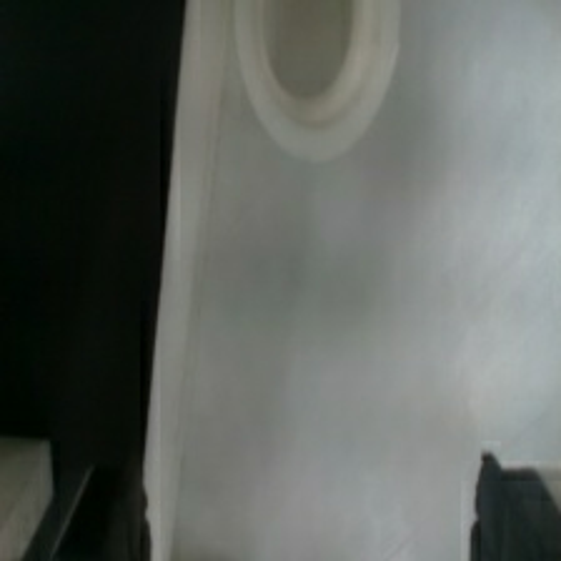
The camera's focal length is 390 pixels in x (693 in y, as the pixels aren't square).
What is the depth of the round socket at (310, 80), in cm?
10.8
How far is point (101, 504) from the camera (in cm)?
7.3
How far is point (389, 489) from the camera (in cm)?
12.9
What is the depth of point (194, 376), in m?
0.121
